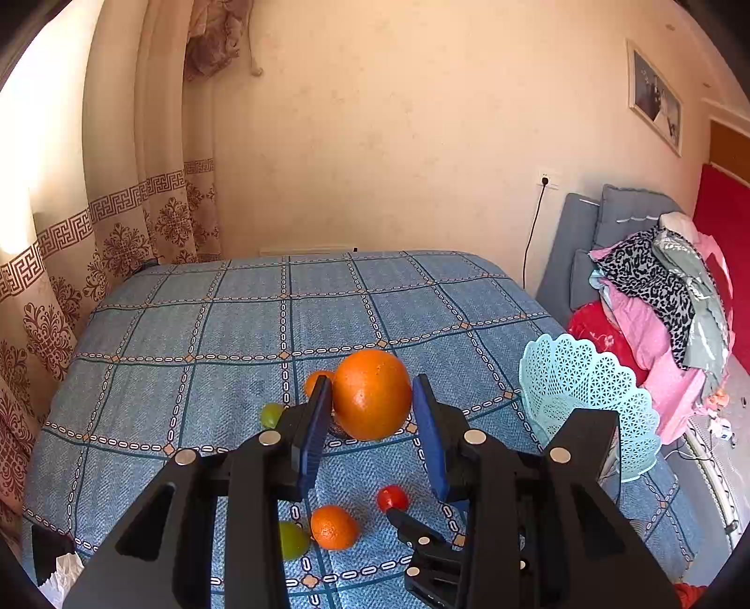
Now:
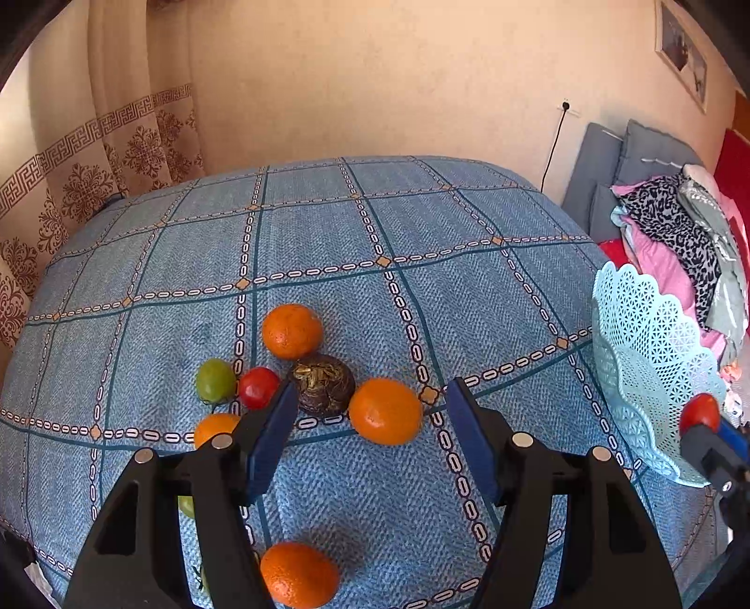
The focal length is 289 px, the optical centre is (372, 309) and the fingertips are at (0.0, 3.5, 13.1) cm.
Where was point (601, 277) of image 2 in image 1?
[532, 347]
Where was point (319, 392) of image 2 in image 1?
[342, 423]
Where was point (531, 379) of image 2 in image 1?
[482, 419]
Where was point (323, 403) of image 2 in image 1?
[344, 430]
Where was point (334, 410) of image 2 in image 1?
[352, 436]
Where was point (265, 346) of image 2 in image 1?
[304, 397]
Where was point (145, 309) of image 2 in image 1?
[208, 366]
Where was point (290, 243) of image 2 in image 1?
[316, 328]
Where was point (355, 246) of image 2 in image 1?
[362, 332]
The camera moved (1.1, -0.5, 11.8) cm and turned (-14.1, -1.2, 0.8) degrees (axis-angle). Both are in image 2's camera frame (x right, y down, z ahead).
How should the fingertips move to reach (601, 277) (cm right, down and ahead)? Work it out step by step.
In image 1: (532, 347)
Lens distortion: too large to triangulate
Depth by eye: about 18.0 cm
Right of the camera: about 18.7 cm
Down from the camera: about -2.6 cm
From the fingertips = (right, down, depth) - fingertips = (18.7, -2.6, 18.0) - (0.0, 3.5, 13.1) = (18.7, -6.1, 4.9) cm
Between the fingers? no
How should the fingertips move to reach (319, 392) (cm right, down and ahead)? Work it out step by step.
In image 1: (342, 423)
Lens distortion: too large to triangulate
Depth by eye: about 15.8 cm
Right of the camera: about -3.0 cm
Down from the camera: about 4.8 cm
From the fingertips = (right, down, depth) - fingertips = (-3.0, 4.8, 15.8) - (0.0, 3.5, 13.1) = (-3.0, 1.3, 2.7) cm
Between the fingers? no
